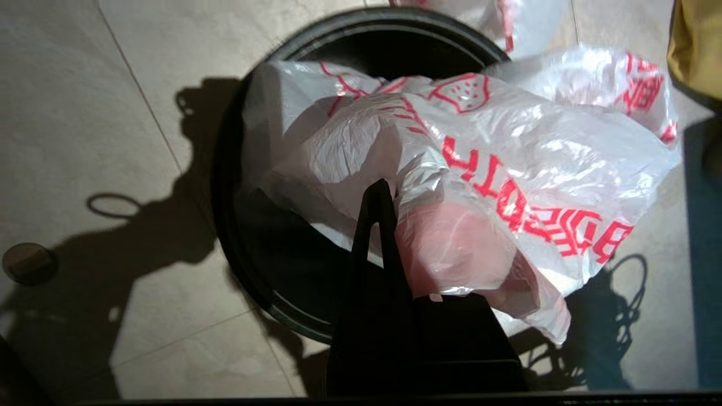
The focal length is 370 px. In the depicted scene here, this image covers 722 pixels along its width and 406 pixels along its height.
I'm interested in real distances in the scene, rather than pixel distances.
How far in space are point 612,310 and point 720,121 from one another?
1.236 feet

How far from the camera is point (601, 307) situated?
2.221 ft

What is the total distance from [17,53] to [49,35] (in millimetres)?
40

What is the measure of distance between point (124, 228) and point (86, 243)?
52 millimetres

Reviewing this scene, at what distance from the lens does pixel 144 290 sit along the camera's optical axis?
515mm

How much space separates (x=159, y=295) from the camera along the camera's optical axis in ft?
1.707

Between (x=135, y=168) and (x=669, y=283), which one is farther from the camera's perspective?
(x=669, y=283)

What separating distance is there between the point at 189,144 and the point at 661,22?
0.712 metres

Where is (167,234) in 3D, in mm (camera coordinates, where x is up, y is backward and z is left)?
(-35, -504, 267)

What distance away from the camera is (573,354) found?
68.8cm

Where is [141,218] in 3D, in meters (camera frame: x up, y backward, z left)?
(-0.013, -0.491, 0.295)

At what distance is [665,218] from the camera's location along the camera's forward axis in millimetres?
657

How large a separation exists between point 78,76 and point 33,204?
173 millimetres

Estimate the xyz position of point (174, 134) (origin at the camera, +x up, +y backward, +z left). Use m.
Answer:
(0.097, -0.471, 0.241)

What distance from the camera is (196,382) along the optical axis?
56.1 cm

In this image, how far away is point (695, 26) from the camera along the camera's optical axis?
51.2 centimetres

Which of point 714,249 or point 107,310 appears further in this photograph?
point 714,249

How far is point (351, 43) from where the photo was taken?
27.5cm

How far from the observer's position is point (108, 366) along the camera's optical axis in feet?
1.741

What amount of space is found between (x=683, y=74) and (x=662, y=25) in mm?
81

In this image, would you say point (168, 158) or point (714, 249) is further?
point (714, 249)
